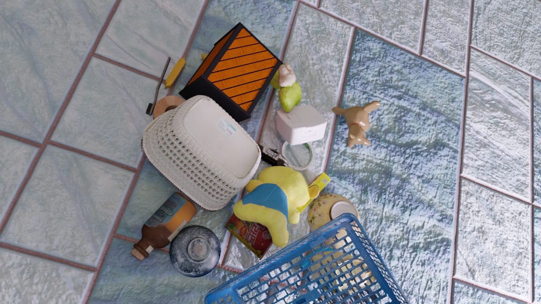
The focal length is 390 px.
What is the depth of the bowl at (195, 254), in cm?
84.5
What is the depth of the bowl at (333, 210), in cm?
96.2
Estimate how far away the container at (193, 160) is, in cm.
84.7
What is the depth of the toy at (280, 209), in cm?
87.1
